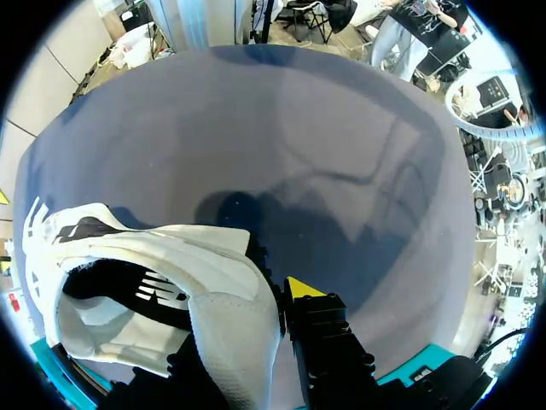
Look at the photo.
Question: Kindly provide the distance between the point at (418, 203) and the point at (270, 84). In centimetres, please. No need to be exact. Tell me briefly.
Answer: Around 29 centimetres.

Question: Estimate how far from the lens the point at (382, 226) is. In centimetres, please. No need to be exact. Tell me briefly.
Answer: 21 centimetres, roughly.

Question: Let me know the depth of the point at (391, 207). In centimetres, please. No need to be exact. Tell me briefly.
Answer: 21 centimetres or so.

Question: How far does the camera sit from the point at (418, 203) (centimetres)? No need to be exact. Tell me briefly.
Answer: Depth: 22 centimetres.

Question: Estimate depth: the point at (270, 84). In centimetres, please. No need to be exact. Tell me briefly.
Answer: About 21 centimetres.

